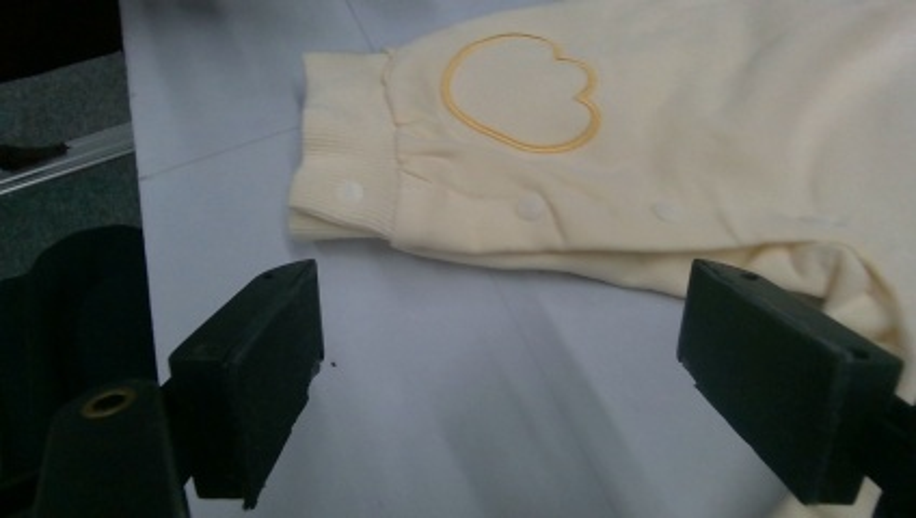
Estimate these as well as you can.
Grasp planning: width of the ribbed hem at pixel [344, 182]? 1.1 inches
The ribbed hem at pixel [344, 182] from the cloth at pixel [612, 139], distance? 3.7 inches
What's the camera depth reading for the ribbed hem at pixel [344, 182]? 5.8 inches
